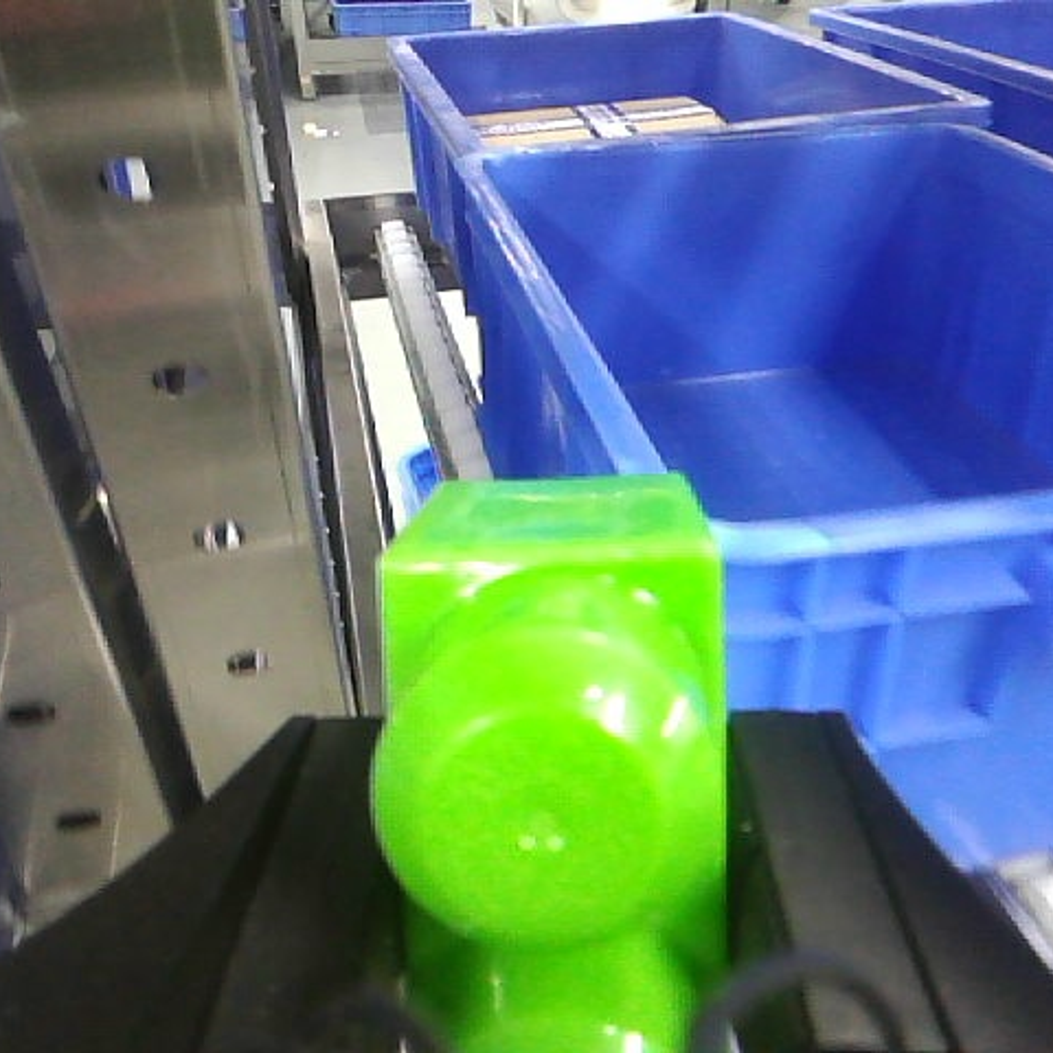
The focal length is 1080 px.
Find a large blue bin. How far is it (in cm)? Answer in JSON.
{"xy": [955, 382], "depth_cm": 68.8}
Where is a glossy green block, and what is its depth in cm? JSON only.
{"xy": [551, 757], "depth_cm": 8.5}
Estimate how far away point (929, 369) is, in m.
0.71
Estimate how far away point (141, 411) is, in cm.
25.4
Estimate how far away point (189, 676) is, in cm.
31.1
